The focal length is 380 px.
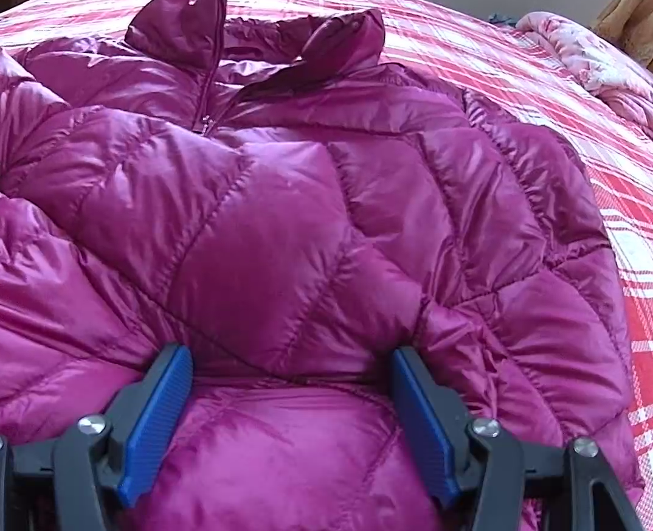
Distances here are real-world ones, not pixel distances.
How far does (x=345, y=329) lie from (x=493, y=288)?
6.2 centimetres

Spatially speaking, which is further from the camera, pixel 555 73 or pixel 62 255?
pixel 555 73

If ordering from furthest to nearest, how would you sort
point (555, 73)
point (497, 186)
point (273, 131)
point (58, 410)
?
1. point (555, 73)
2. point (273, 131)
3. point (497, 186)
4. point (58, 410)

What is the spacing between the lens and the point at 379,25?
203 millimetres

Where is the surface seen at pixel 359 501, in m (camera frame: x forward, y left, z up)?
(0.076, -0.009, -0.056)

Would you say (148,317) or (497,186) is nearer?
(148,317)

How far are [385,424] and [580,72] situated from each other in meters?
0.919

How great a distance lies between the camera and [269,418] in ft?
0.313

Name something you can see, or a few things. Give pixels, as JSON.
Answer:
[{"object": "pink floral quilt", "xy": [614, 87]}]

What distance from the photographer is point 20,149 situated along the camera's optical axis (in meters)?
0.128

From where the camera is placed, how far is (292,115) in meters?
0.189

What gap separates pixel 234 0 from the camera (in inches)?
18.00

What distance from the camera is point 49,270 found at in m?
0.092

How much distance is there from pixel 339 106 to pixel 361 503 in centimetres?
18.6

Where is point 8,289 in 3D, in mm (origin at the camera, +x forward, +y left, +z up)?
(81, 93, -8)

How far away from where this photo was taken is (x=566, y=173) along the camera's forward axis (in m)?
0.157

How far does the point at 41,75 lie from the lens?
16.1cm
